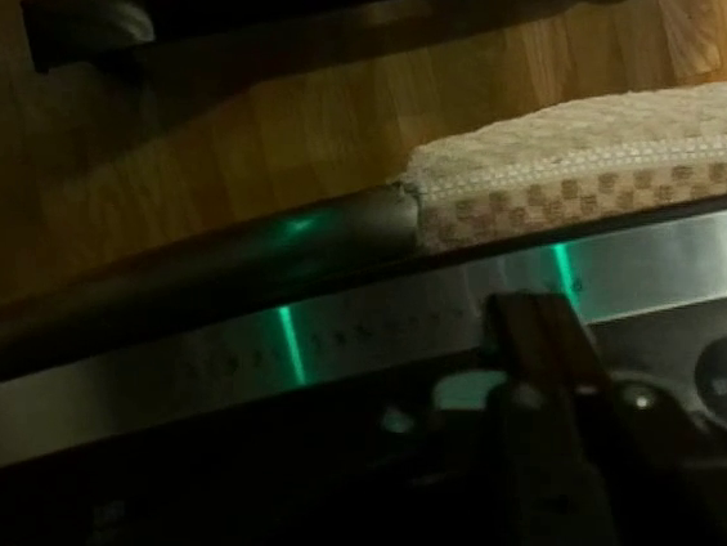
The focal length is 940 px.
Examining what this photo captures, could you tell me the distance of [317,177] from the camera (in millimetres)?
1033

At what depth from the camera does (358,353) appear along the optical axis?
0.188 m

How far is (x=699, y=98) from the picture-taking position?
0.344 m

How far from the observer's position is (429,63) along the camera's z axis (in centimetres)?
101.9

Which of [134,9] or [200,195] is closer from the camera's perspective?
[134,9]

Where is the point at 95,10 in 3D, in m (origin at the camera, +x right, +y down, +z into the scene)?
(-0.256, -0.251, 0.898)

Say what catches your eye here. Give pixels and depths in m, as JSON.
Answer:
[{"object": "towel", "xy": [640, 161], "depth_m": 0.324}]

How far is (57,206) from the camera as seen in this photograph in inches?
40.97

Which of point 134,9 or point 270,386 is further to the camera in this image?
point 134,9

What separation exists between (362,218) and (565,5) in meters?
0.764

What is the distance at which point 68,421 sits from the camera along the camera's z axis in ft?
0.624

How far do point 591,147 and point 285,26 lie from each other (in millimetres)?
745

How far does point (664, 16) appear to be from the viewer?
3.315 feet

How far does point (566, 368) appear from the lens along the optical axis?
0.133 m

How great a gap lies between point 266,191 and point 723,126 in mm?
747

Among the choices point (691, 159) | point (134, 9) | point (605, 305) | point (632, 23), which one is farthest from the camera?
point (632, 23)

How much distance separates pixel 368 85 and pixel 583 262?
0.857 m

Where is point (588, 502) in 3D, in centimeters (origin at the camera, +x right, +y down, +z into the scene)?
(2.2, 2.3, 9.4)
